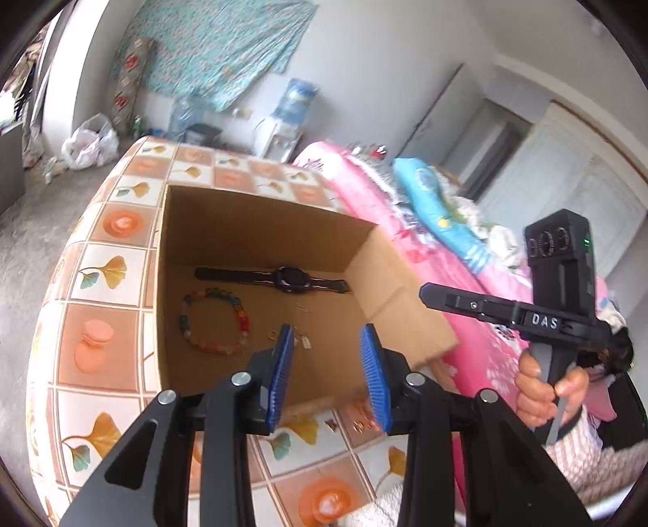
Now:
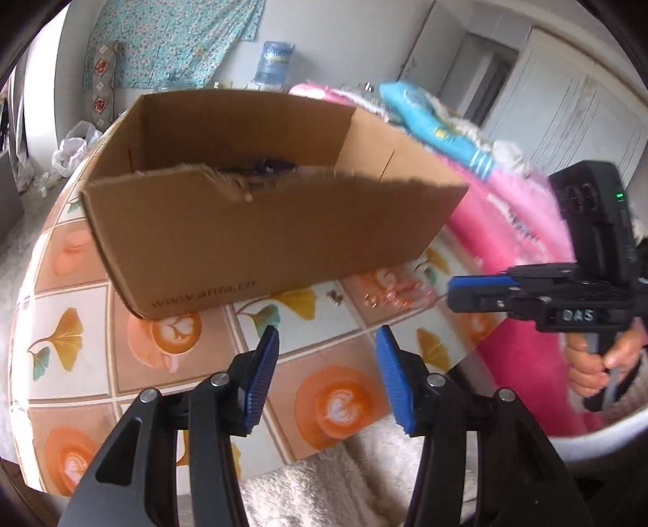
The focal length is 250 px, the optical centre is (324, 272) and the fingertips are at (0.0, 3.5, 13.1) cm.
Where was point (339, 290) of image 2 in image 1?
[335, 419]
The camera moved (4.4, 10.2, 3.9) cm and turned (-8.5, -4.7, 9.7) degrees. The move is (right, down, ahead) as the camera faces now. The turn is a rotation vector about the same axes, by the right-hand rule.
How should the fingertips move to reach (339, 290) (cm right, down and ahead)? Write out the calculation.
Match in image 1: (335, 419)
Lens distortion: too large to triangulate
Estimated depth ≈ 22.3 cm
Right of the camera = (x - centre x) × depth / focal length = (339 - 324) × 22.3 / 250 = 1.3 cm
Down from the camera = (y - centre y) × depth / focal length = (290 - 272) × 22.3 / 250 = 1.6 cm
From the fingertips = (right, down, depth) - fingertips = (1.3, 1.6, 22.3) - (0.0, 3.5, 13.1) = (1.3, -1.9, 9.2) cm
Between the fingers? no
